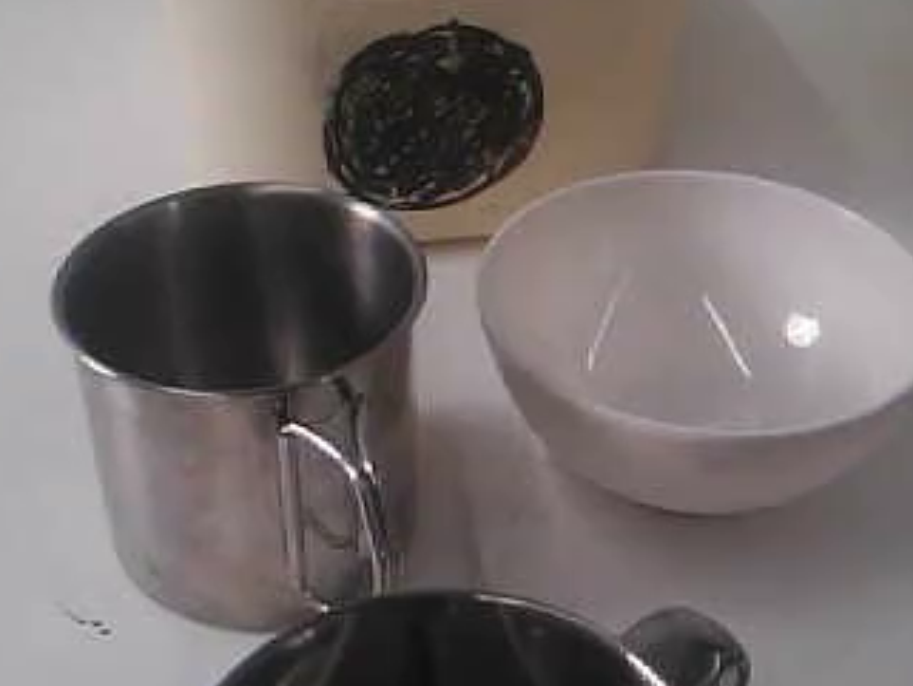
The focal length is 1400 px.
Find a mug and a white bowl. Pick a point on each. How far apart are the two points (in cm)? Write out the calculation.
Mug: at (237, 320), depth ≈ 35.6 cm
White bowl: at (712, 343), depth ≈ 40.4 cm
Gap in the image plane ≈ 13.2 cm
Depth gap = 40.4 - 35.6 = 4.8 cm
Distance = √(gap in the image plane² + depth gap²) = √(13.2² + 4.8²) = 14.0 cm
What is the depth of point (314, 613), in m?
0.322
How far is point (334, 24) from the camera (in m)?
0.394
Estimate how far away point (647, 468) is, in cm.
31.1
